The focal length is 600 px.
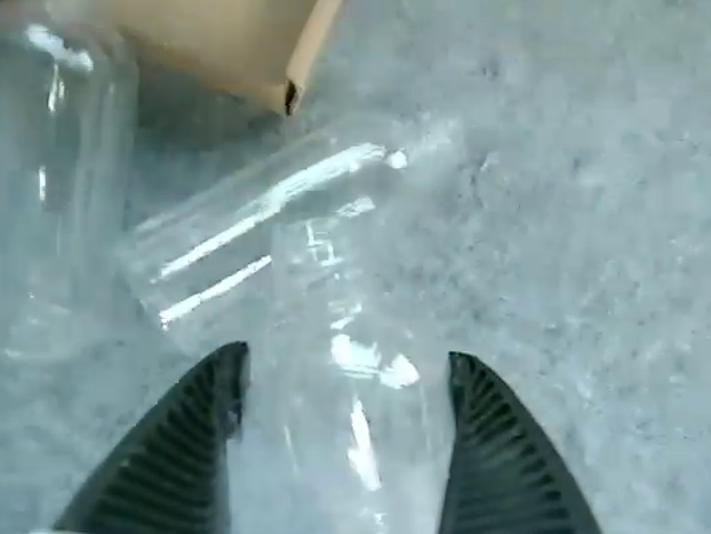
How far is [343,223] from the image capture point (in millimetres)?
209

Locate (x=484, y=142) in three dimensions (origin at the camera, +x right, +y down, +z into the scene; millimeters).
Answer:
(47, -45, 216)

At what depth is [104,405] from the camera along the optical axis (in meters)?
0.20

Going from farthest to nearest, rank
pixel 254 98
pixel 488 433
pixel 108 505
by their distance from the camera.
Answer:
pixel 254 98 > pixel 488 433 > pixel 108 505

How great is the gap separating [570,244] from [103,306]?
0.537 ft

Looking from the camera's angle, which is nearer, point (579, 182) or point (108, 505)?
point (108, 505)

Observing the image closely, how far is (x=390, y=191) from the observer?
211 mm

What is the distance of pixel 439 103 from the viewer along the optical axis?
0.21m

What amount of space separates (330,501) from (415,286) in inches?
3.00

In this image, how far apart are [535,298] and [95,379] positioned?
153 millimetres

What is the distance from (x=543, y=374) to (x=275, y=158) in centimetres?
12.3

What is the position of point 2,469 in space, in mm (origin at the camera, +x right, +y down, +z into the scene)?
(-112, 64, 194)

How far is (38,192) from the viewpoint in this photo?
0.646 feet

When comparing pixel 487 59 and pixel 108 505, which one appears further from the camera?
pixel 487 59

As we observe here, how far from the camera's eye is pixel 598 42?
0.731ft

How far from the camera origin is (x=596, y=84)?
222 mm

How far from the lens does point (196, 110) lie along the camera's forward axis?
0.670 feet

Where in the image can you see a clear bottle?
(356, 435)
